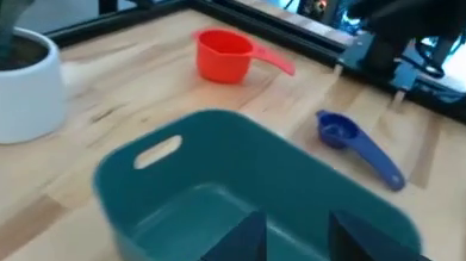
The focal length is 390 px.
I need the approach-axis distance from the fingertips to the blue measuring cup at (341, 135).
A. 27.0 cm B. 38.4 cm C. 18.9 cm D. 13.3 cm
B. 38.4 cm
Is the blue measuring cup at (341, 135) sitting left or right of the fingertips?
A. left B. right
B. right
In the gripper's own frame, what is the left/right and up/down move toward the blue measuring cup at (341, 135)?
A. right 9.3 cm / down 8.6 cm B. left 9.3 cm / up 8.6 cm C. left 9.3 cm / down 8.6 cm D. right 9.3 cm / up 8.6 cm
A. right 9.3 cm / down 8.6 cm
